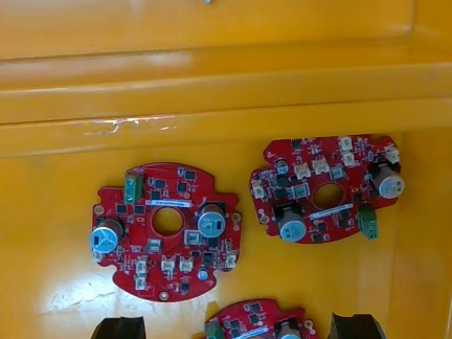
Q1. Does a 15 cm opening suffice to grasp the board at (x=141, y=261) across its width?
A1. Yes.

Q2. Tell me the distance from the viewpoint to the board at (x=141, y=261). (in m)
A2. Around 0.256 m.

